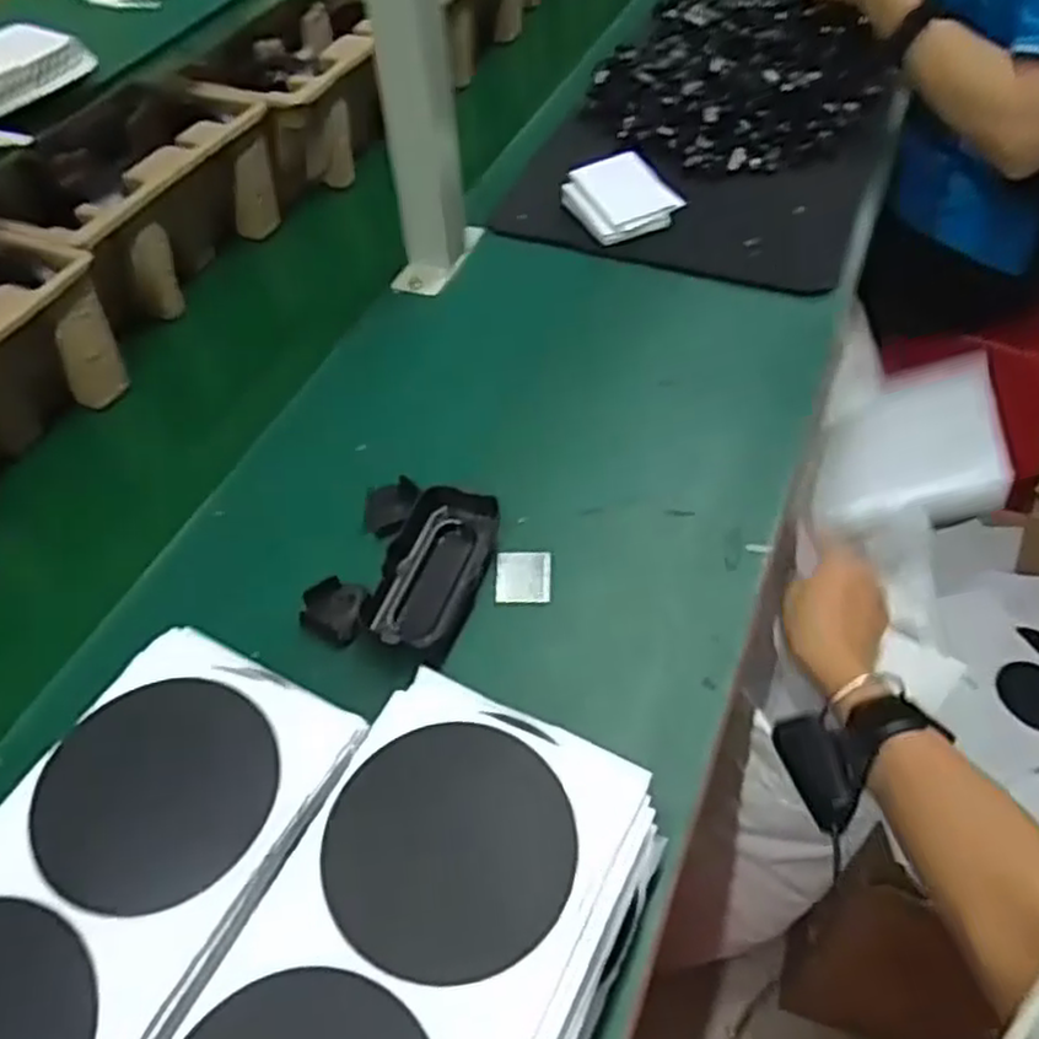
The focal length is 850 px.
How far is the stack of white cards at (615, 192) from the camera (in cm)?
72.8
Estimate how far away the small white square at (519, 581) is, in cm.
49.9
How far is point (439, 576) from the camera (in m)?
0.48
